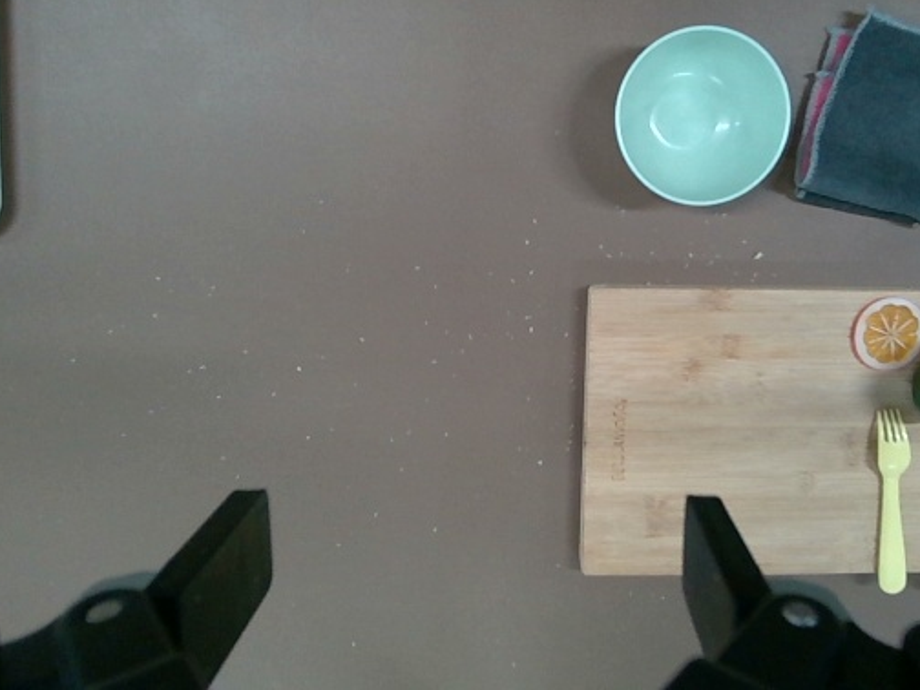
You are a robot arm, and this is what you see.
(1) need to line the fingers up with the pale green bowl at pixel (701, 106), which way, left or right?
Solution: Right!
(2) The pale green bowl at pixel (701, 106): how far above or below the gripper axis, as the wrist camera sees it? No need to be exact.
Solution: A correction of 0.13 meters up.
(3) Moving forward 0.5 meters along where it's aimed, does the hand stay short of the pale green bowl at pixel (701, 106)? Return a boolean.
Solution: false
